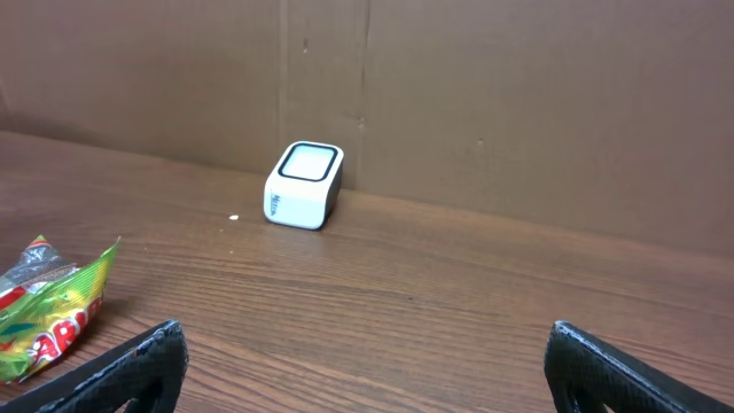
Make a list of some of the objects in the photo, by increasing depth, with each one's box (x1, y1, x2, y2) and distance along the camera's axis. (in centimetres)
green snack bag: [0, 236, 118, 382], 28.6 cm
white plastic box: [264, 141, 344, 229], 50.9 cm

